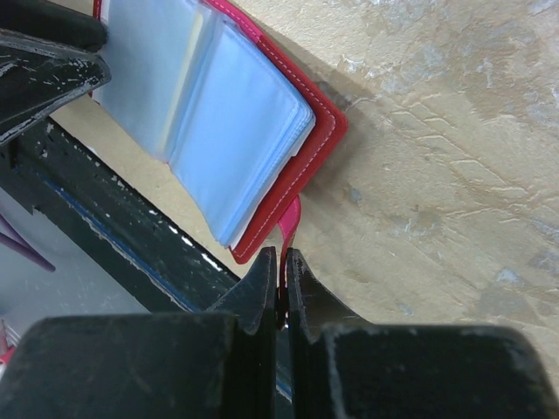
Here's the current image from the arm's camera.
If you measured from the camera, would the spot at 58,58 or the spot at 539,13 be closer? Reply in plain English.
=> I'd say the spot at 539,13.
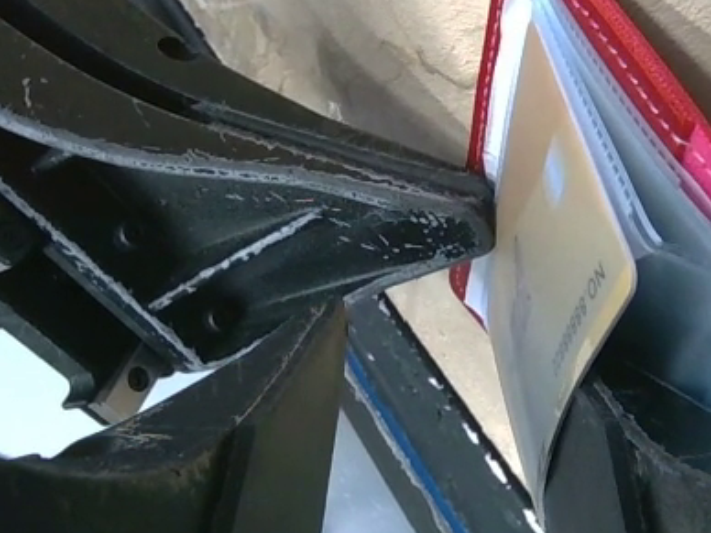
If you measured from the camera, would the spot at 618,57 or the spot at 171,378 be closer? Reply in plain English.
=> I'd say the spot at 618,57.
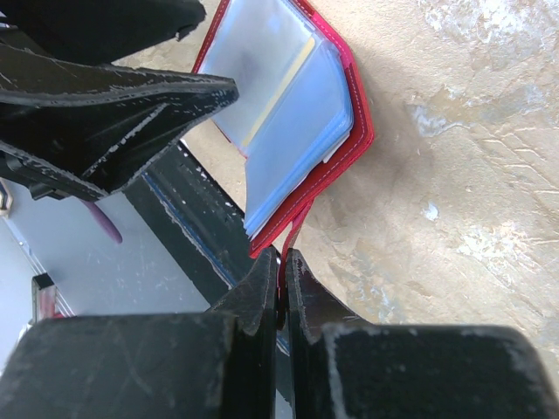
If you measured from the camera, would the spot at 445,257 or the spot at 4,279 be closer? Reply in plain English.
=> I'd say the spot at 445,257.
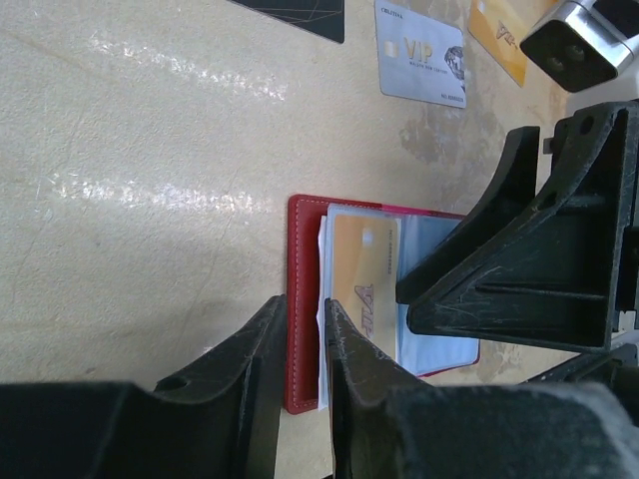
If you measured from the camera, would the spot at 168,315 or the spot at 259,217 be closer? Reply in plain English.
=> I'd say the spot at 168,315.
